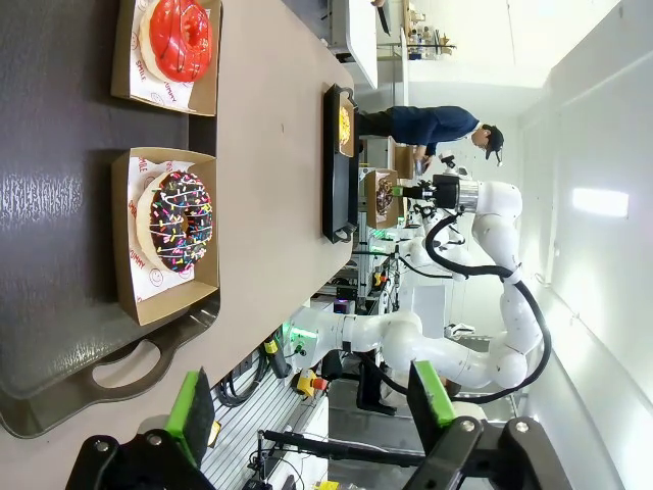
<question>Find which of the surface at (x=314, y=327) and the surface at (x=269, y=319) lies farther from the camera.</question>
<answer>the surface at (x=314, y=327)</answer>
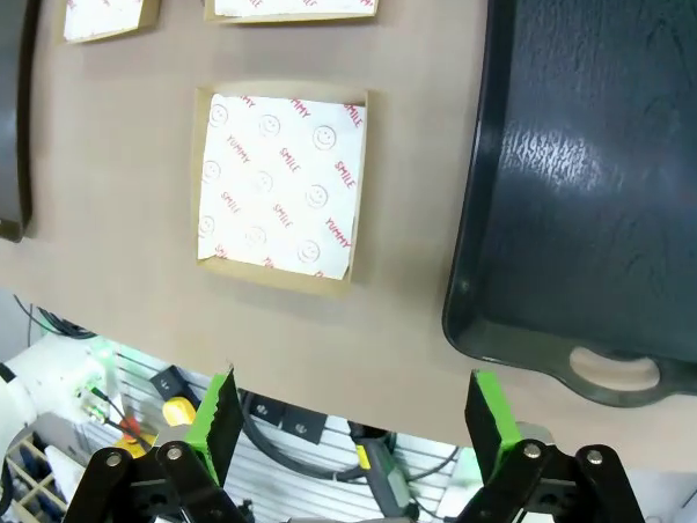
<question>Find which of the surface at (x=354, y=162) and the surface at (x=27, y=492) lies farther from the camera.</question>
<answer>the surface at (x=27, y=492)</answer>
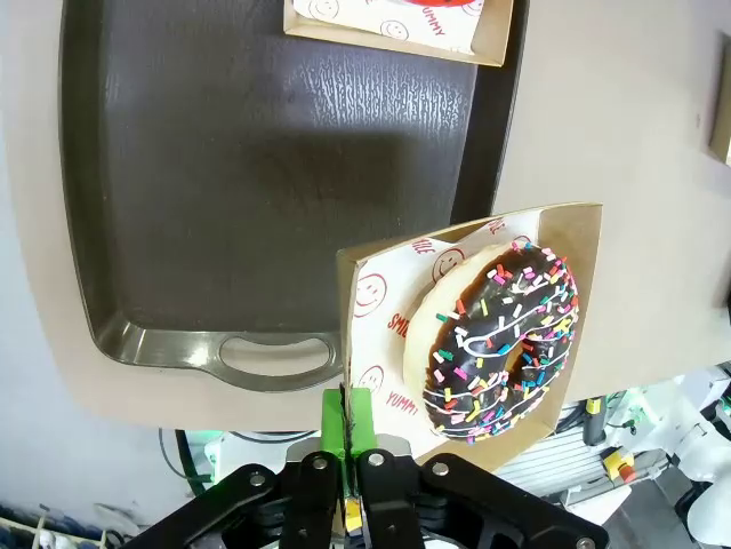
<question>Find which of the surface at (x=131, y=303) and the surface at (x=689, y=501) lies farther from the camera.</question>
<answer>the surface at (x=689, y=501)</answer>
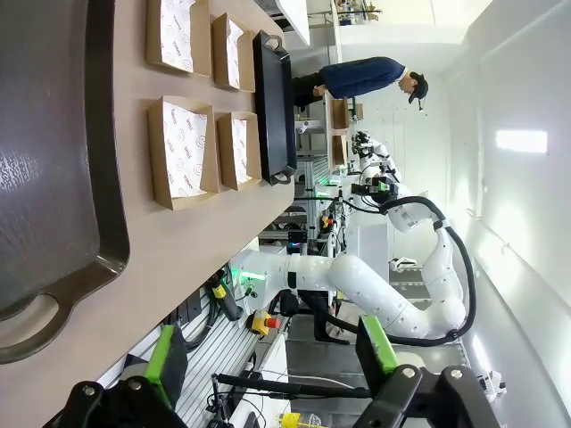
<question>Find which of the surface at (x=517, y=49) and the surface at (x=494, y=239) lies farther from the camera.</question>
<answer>the surface at (x=494, y=239)</answer>
